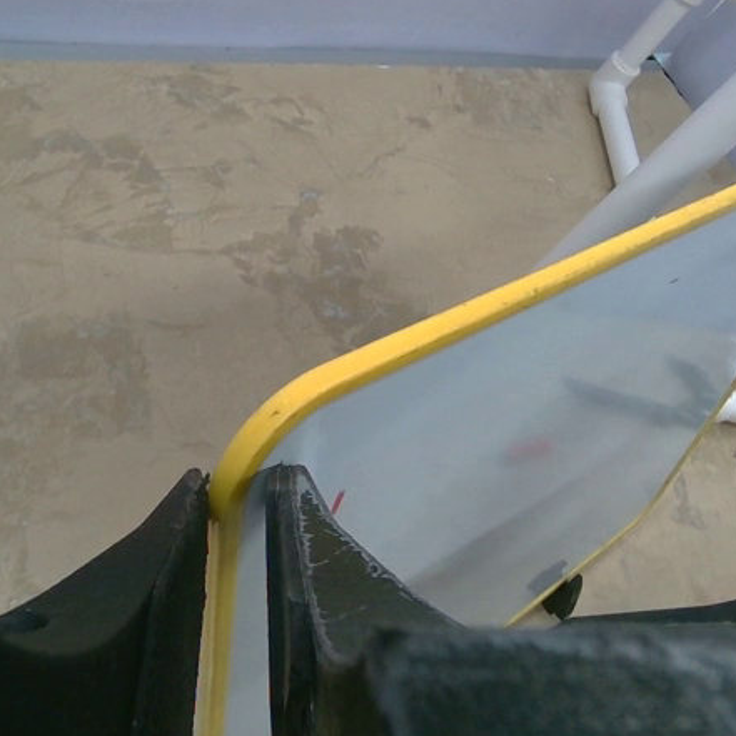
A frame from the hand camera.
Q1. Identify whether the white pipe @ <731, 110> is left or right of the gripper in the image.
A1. right

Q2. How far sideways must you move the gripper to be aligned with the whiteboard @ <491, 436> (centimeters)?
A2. right 6.7cm

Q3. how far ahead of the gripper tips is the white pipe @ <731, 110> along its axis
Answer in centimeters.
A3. 21.9cm

